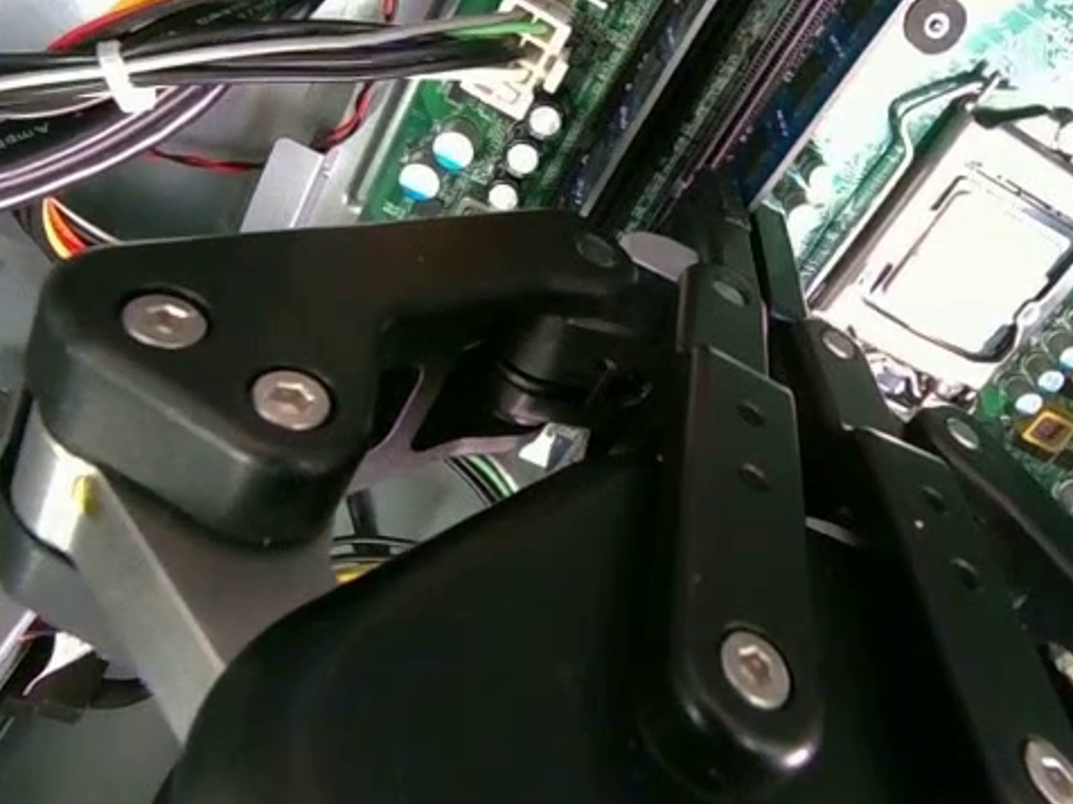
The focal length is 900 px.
[request] Let's figure out how wide the square silver processor is. Report lengths in meters. Number only.
[reply] 0.054
[request] Guess how far the square silver processor is from the lens. Report lengths in meters. Number only.
[reply] 0.187
